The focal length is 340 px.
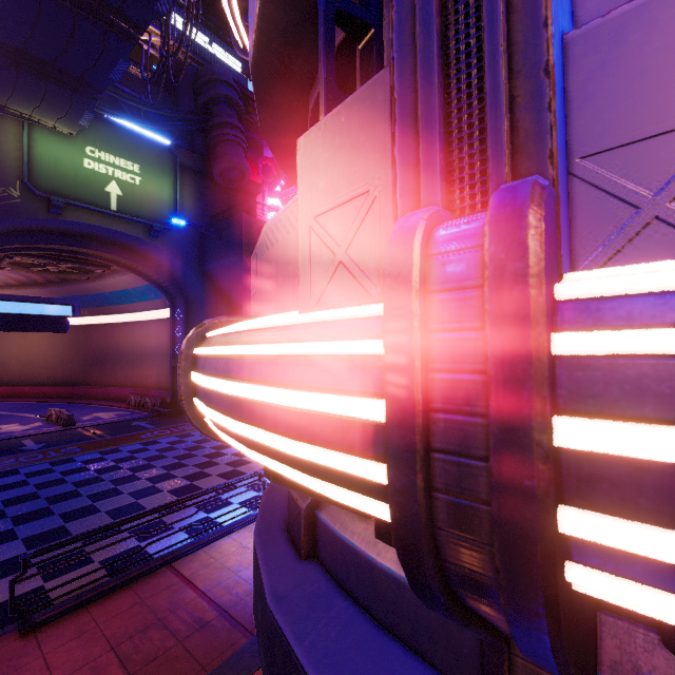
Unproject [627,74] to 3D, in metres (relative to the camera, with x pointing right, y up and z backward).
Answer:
(0.76, 0.69, -0.88)

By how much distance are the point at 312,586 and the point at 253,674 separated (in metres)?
4.14

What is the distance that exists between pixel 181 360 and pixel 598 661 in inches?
95.5

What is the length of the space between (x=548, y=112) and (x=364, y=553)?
7.23ft

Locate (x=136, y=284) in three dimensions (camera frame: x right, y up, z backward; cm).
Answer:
(-1704, 452, -2862)

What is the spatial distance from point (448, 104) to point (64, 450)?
21.6 m

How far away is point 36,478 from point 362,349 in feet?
57.6

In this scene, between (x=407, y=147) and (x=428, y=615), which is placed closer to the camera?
(x=407, y=147)

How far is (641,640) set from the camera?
125 centimetres

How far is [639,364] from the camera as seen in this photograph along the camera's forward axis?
557 millimetres

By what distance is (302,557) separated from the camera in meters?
2.50

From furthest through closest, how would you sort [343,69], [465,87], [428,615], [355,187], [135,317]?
[135,317]
[343,69]
[428,615]
[355,187]
[465,87]

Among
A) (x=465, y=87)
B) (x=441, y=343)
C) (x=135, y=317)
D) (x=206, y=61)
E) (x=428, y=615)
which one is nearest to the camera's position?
(x=441, y=343)

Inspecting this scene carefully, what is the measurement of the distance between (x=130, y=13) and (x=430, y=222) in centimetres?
1617

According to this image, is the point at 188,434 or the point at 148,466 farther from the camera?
the point at 188,434

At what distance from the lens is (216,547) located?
7.82m

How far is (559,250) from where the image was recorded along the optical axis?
29.7 inches

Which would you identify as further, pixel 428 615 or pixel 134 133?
pixel 134 133

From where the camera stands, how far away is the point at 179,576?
6855mm

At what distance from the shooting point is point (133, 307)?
103 feet

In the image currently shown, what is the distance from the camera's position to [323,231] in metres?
1.29

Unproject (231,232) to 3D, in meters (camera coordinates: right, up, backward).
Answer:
(-6.99, 6.92, -22.27)

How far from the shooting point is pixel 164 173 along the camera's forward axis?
2208cm
